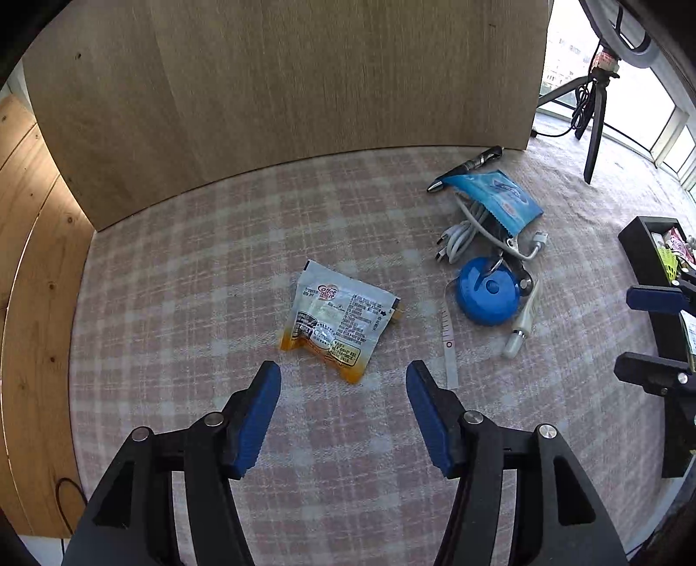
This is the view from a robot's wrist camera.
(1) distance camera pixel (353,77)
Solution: about 17.0 centimetres
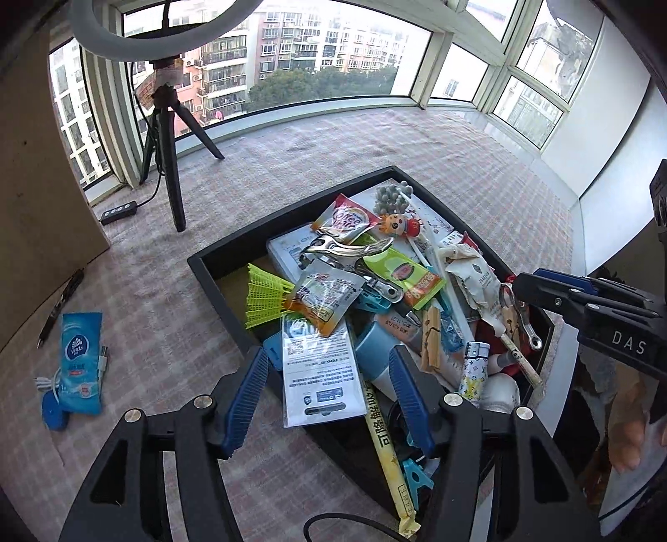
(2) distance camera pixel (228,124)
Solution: about 41.2 centimetres
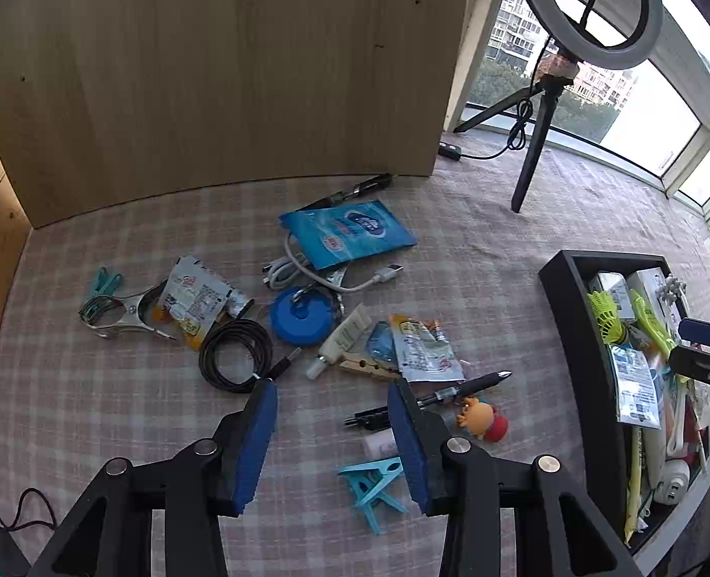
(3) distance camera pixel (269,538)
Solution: about 16.4 centimetres
